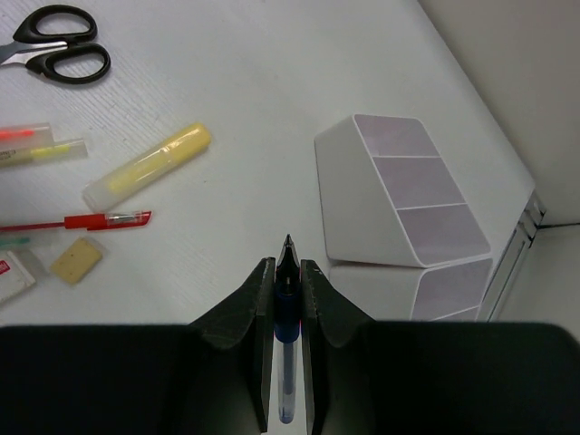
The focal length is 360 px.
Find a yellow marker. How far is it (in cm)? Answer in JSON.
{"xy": [188, 142], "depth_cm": 31.9}
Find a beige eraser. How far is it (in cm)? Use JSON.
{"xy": [79, 258], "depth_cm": 27.6}
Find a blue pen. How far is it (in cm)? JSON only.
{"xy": [286, 285], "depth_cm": 12.7}
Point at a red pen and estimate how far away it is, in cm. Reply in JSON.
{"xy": [101, 221], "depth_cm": 28.9}
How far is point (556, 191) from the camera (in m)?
0.590
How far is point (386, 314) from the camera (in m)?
0.311
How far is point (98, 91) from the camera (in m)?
0.303
